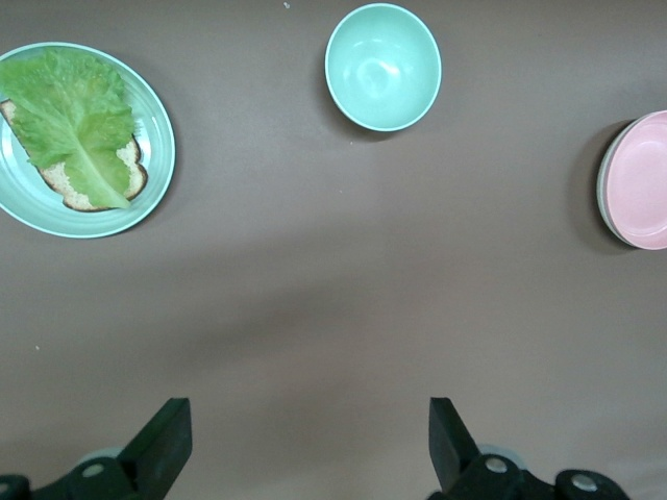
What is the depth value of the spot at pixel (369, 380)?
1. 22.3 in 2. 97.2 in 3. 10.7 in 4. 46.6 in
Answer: 1.
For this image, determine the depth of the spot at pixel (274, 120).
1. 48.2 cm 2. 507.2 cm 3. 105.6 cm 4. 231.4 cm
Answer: 1.
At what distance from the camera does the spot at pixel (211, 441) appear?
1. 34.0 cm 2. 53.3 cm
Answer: 2.
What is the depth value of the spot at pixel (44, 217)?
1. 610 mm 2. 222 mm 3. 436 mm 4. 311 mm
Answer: 3.
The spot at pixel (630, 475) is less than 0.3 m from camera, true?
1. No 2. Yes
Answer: 1.
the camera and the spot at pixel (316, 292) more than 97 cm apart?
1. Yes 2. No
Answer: 2.
